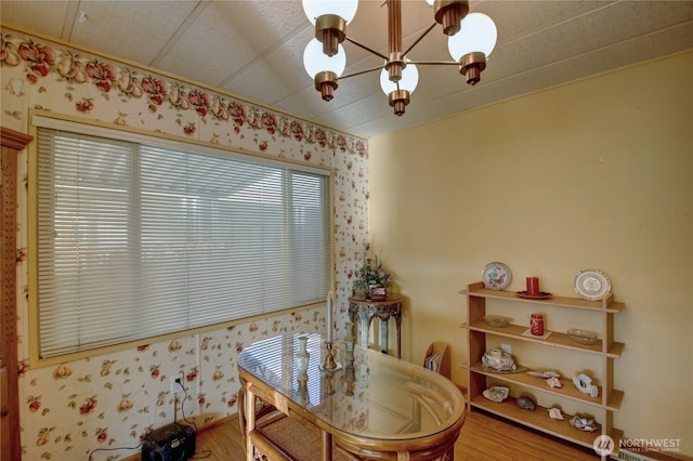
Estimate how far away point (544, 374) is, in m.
2.354
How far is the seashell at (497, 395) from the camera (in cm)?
254.5
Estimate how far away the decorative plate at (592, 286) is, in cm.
219.7
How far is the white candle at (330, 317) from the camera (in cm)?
169.7
